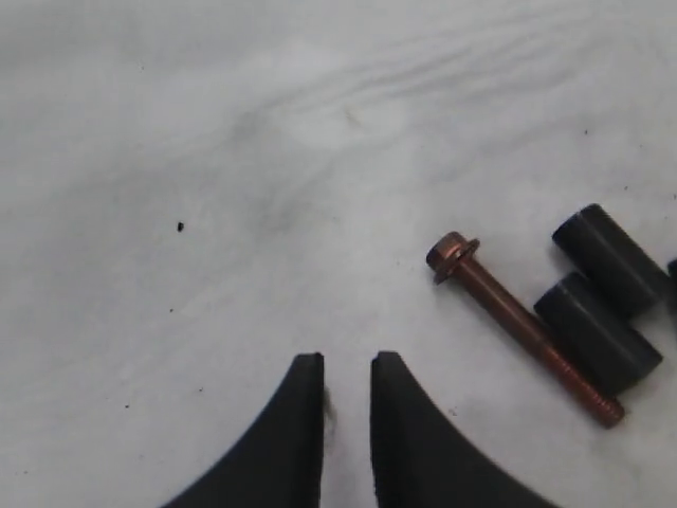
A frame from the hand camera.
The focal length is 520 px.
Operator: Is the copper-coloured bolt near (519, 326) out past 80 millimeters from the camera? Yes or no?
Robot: Yes.
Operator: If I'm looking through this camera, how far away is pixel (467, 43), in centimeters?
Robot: Approximately 20.4 centimeters.
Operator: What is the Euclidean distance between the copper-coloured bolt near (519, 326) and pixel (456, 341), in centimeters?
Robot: Approximately 2.1 centimeters.
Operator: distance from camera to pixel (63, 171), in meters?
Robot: Approximately 0.237 meters.
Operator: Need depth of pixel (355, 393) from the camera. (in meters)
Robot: Approximately 0.179 meters.
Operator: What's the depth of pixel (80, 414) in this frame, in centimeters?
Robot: Approximately 20.1 centimeters.
